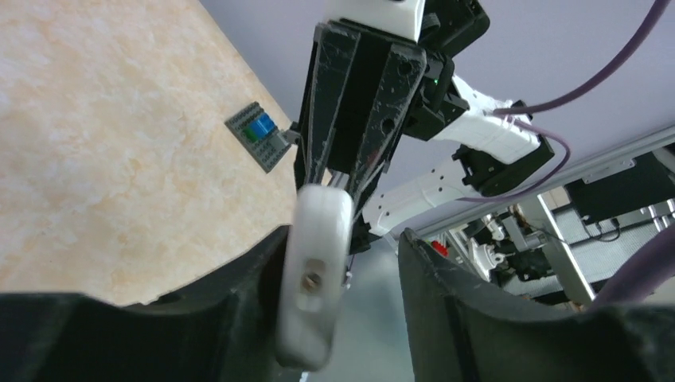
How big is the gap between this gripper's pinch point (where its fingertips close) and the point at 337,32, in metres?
0.116

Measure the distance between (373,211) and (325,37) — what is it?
1.555ft

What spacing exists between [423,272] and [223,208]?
0.518m

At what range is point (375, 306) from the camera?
0.814 m

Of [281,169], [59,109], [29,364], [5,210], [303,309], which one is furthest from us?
[281,169]

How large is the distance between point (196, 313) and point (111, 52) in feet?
2.022

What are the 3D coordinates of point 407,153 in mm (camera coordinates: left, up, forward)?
(-171, 98, 911)

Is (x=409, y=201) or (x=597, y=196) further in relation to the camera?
(x=597, y=196)

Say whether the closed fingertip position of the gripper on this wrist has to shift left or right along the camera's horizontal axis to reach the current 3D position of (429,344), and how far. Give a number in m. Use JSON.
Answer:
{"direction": "right", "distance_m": 0.025}

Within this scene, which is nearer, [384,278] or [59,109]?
[59,109]

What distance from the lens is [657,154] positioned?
0.854 metres

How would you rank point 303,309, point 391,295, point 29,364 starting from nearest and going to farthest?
1. point 29,364
2. point 303,309
3. point 391,295

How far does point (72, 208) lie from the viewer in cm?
39.3

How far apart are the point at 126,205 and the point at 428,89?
39.9cm

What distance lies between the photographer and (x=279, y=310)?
10.1 centimetres

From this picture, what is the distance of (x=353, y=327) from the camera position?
709 millimetres

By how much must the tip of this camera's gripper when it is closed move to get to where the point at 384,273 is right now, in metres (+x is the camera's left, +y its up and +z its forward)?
(-0.109, -0.200, 0.766)

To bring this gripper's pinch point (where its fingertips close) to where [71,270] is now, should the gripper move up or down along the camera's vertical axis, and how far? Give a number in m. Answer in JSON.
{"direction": "down", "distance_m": 0.066}

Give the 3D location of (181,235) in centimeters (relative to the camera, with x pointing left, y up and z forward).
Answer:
(23.2, -6.3, 49.2)

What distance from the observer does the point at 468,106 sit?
1.191 feet

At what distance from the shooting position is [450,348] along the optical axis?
0.269 ft

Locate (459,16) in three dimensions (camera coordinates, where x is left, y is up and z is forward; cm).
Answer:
(-8.4, 12.6, 24.6)

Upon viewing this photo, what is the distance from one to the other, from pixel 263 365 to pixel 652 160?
1110 millimetres

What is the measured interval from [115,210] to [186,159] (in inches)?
5.91

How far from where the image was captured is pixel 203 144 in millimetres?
596

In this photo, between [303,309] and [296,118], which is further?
[296,118]

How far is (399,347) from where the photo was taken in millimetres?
825
